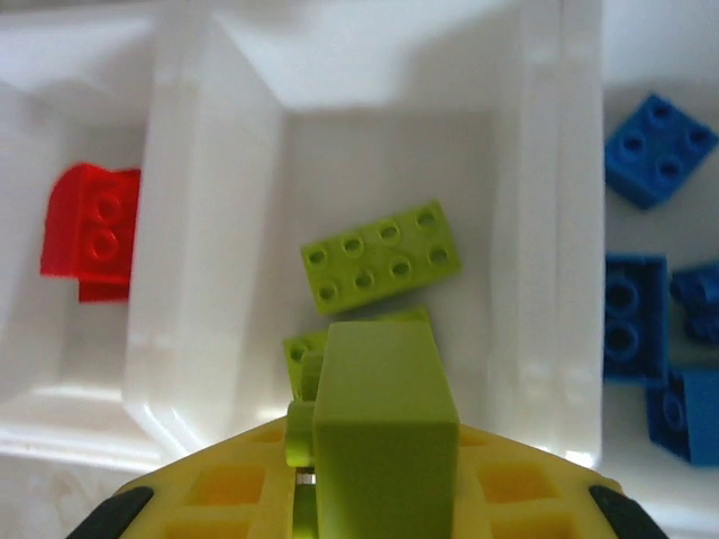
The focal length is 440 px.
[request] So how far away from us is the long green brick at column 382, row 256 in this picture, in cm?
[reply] Approximately 18.4 centimetres.
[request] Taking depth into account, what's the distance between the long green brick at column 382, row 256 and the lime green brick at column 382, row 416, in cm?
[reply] I'd say 12.8 centimetres.
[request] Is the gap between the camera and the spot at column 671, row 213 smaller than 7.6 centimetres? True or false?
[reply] False.
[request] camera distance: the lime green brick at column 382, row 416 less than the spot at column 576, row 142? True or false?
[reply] True.
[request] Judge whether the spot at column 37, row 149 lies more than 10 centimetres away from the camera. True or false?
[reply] True.
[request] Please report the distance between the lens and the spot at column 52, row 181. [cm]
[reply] Maybe 22.8 centimetres.
